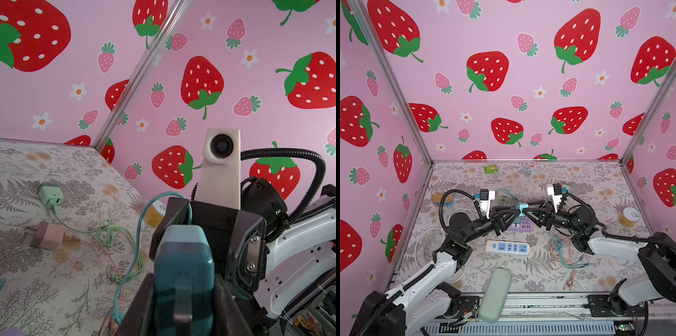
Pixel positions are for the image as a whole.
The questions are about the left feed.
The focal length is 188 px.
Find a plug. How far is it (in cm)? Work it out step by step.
Pixel: (185, 262)
Endpoints: (153, 280), (214, 280)
Size in the image = 214 - 153 = 61 px
Physical size: about 2.7 cm
Distance from the camera = focal length * physical size / size in the image = 188 * 2.7 / 61 = 8.3 cm
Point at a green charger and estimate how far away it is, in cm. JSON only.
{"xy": [49, 194], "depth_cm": 43.7}
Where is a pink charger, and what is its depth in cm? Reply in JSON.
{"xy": [46, 235], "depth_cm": 35.6}
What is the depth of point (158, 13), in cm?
68.0
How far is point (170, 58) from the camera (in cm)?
75.6
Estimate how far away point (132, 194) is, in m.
0.736
